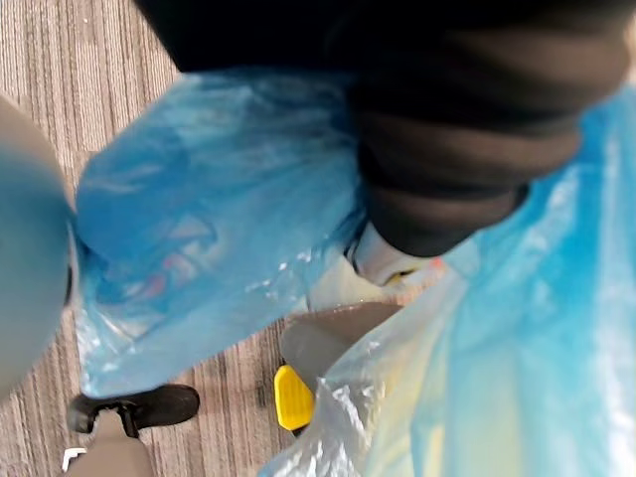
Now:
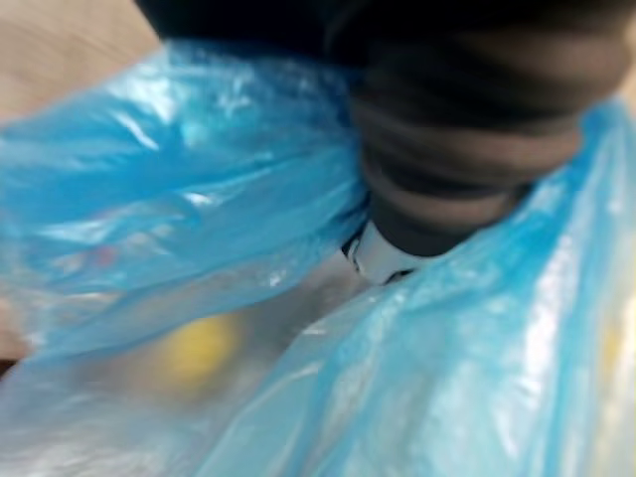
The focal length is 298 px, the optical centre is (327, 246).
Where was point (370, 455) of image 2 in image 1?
out of view
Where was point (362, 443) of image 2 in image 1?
out of view
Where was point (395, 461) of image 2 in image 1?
out of view
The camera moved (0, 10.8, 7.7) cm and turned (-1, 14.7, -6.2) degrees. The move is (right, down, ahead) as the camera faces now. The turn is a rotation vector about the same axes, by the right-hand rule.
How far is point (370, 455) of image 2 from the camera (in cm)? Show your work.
Match in image 1: out of view, so can't triangulate
Depth ≈ 10.9 cm
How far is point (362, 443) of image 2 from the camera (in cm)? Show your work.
Match in image 1: out of view, so can't triangulate
Depth ≈ 11.2 cm
